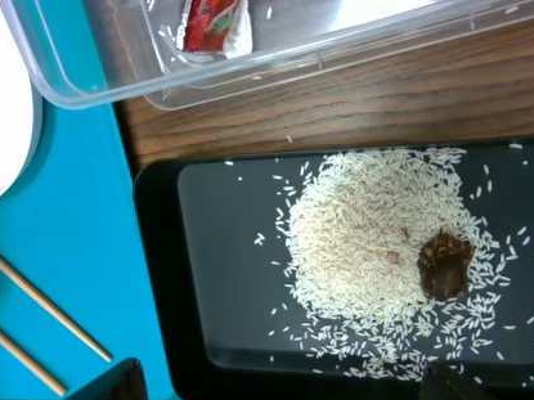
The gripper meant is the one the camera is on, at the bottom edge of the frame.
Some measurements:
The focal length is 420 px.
What's the left-right separation from the fingertips to the black tray near (x=205, y=210)? In cm, please. Digits only. Use signs: + is right.
-5.5
The distance from the gripper fingertips to the teal tray near (x=59, y=225) is what? In cm, please. Digits only.
29.7
Approach-axis distance from fingertips to the black tray near (x=205, y=210), please. In cm, please. Digits only.
20.3
